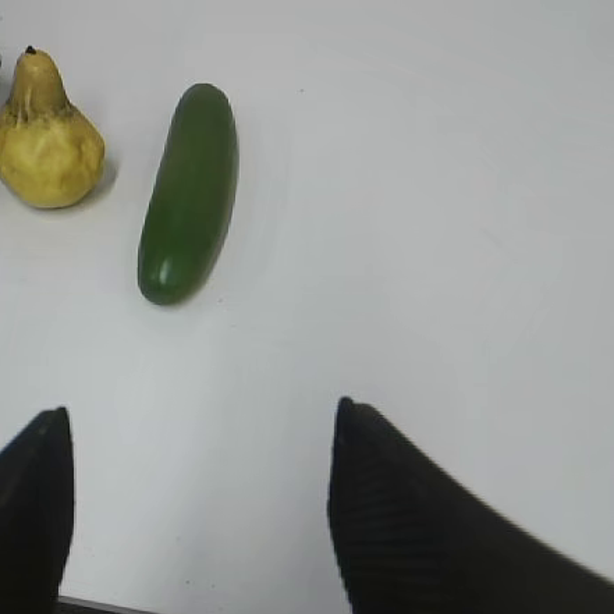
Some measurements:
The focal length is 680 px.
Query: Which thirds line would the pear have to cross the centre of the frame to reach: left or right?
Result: right
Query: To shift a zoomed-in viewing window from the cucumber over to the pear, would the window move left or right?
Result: left
